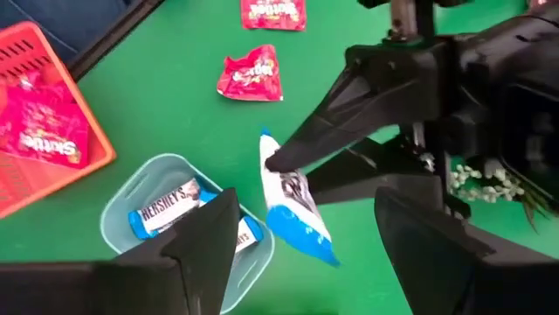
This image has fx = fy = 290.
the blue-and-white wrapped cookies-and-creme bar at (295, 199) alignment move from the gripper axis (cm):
0.4 left, 0.2 up
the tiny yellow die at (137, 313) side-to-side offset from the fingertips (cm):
Not visible
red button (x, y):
Not in this picture
